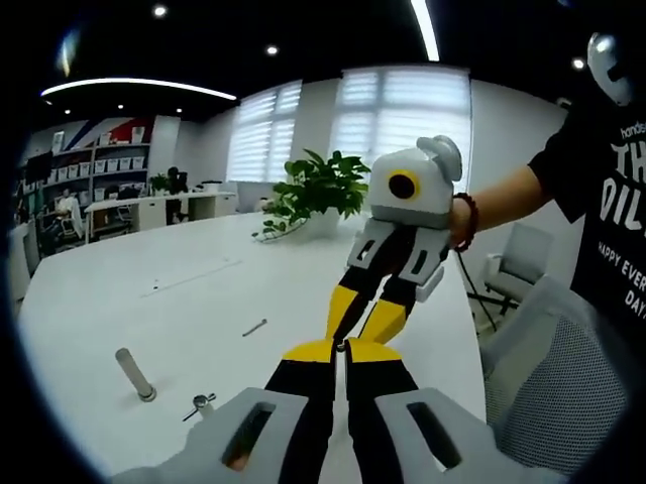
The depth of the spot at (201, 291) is 36cm.
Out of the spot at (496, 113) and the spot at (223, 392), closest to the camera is the spot at (223, 392).
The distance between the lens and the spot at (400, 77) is 206cm.
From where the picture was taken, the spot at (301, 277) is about 49cm away.
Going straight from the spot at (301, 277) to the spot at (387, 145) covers 235cm.
